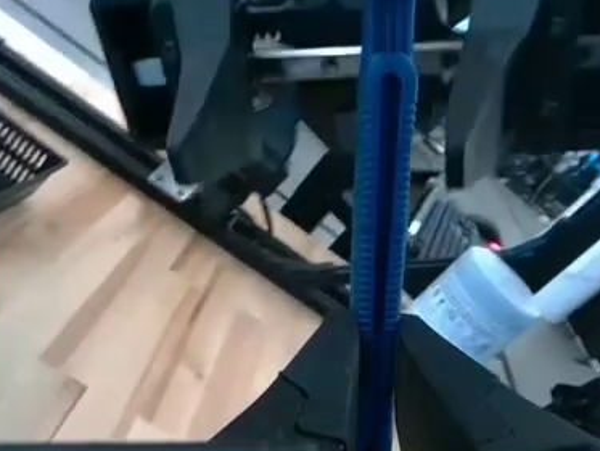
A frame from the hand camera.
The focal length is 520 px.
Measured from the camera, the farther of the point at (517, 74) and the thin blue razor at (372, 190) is the point at (517, 74).
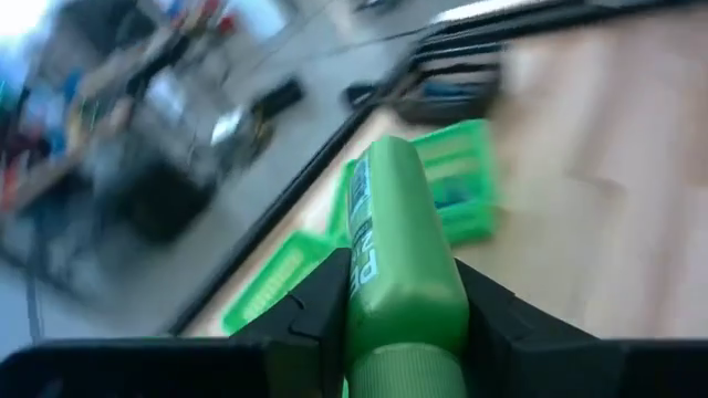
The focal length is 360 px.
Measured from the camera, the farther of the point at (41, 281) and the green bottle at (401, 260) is the point at (41, 281).
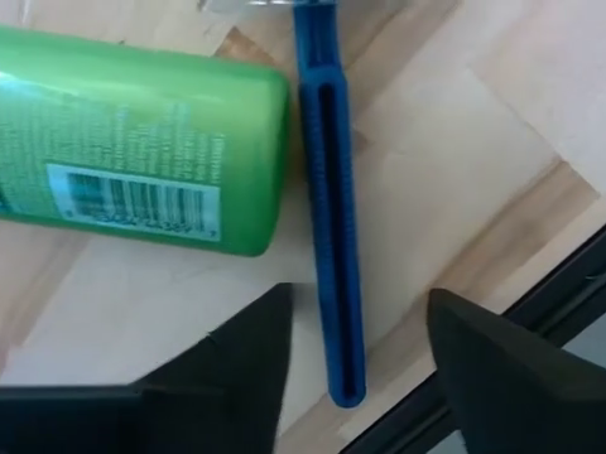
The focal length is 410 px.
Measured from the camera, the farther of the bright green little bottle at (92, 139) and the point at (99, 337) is the point at (99, 337).
